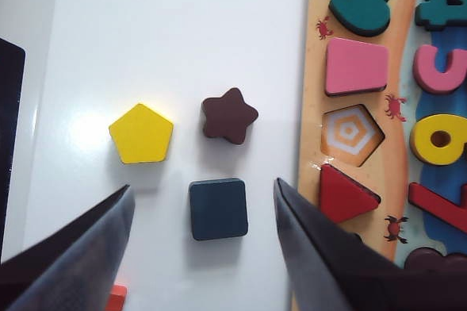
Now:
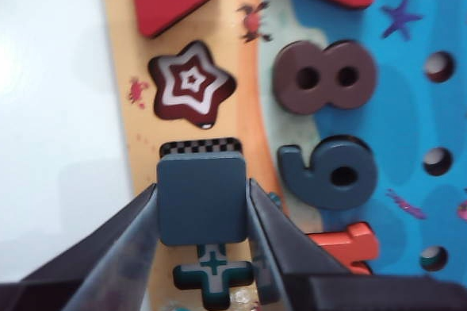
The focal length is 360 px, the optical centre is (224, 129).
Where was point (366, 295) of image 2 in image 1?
on the gripper
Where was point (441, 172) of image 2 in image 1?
out of view
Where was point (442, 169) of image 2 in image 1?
out of view
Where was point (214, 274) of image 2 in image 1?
out of view
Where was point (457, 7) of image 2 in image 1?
out of view
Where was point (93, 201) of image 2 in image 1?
out of view
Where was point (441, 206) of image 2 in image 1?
out of view
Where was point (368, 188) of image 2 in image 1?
out of view
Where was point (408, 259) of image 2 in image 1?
out of view
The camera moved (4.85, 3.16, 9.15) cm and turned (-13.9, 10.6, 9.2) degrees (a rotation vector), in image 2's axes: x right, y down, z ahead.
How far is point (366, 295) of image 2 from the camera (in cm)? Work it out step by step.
Match in image 1: it moves with the camera, so can't triangulate
Depth: about 5.8 cm
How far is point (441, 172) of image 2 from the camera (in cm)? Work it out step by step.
Match in image 1: out of view, so can't triangulate
Depth: about 15.3 cm
